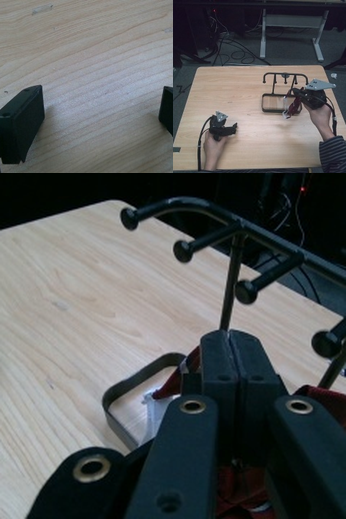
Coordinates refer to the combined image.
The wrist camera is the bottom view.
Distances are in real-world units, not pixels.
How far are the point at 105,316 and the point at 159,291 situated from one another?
8.6 centimetres

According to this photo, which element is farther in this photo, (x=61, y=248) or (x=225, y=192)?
(x=225, y=192)

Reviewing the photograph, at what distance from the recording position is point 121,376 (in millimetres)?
341

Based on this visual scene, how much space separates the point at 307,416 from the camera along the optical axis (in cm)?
6.5

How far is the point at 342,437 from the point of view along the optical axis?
0.058 m

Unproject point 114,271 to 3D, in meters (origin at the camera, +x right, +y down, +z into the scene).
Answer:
(-0.086, -0.111, 0.477)

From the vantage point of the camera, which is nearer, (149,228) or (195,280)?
(195,280)

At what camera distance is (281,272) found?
0.156 meters

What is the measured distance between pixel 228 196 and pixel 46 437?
4.679 feet

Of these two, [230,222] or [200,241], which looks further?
[230,222]

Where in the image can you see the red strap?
(338,411)

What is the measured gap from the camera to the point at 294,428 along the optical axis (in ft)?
0.203

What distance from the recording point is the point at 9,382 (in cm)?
33.2

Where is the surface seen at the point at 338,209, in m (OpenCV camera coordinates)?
(0.782, -0.647, 1.412)

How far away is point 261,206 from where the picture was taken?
1542 millimetres

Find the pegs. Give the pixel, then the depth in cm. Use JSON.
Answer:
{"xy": [246, 290], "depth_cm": 14.1}

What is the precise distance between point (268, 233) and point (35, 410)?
26.1 cm

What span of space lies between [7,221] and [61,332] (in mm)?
821

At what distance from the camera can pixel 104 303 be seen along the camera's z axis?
1.394 feet
